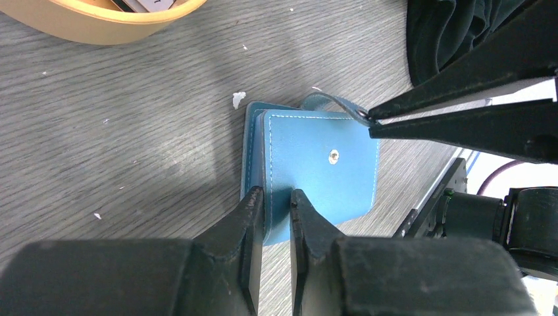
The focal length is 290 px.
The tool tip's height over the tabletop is 1.6 cm.
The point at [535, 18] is 11.3 cm above the tabletop.
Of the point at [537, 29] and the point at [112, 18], the point at [537, 29] is higher.
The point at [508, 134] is 10.8 cm above the tabletop.
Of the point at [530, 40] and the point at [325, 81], the point at [530, 40] is higher.
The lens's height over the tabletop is 12.5 cm.
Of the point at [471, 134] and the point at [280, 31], the point at [471, 134] is higher.
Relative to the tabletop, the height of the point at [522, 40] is 11.0 cm.
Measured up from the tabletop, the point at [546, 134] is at 11.8 cm.
